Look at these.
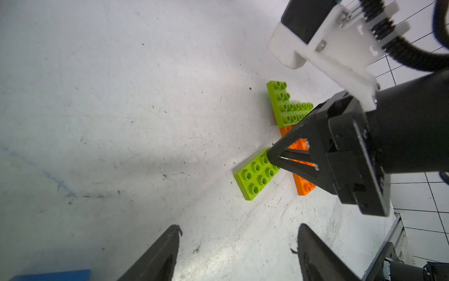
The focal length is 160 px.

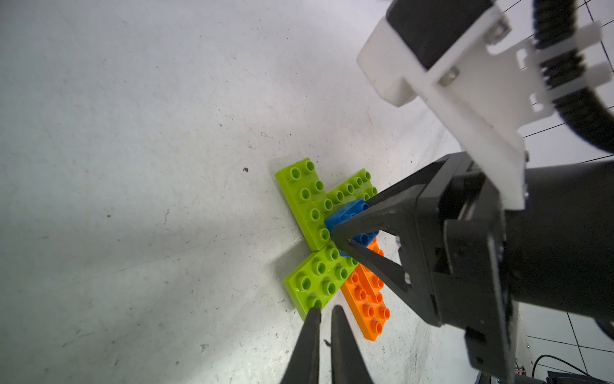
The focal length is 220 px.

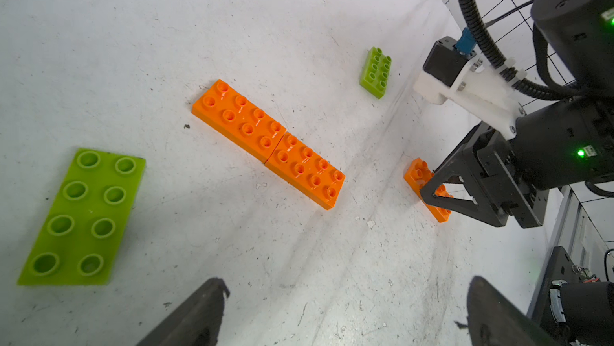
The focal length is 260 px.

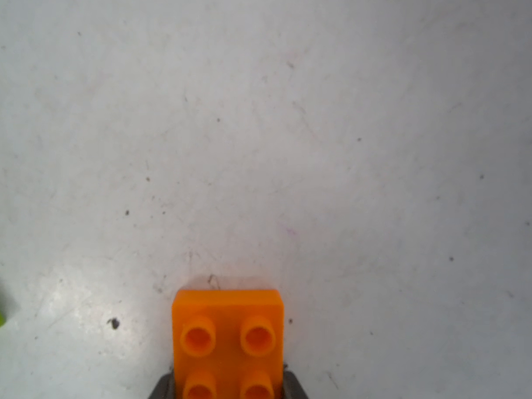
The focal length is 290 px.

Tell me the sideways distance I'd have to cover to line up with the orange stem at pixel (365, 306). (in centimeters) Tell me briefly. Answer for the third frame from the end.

Close to 4.3 centimetres right.

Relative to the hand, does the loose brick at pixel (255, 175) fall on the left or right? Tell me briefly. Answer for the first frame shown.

My answer: right.

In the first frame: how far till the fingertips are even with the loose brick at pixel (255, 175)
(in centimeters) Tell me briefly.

Estimated 7.7 centimetres.

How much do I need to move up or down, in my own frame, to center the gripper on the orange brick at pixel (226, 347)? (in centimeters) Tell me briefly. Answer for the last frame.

2.3 centimetres up in the tool frame.

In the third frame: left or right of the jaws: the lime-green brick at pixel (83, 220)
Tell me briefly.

Should be left.

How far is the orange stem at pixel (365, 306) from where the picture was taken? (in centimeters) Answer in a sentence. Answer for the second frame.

The camera is 18.5 centimetres from the orange stem at pixel (365, 306).

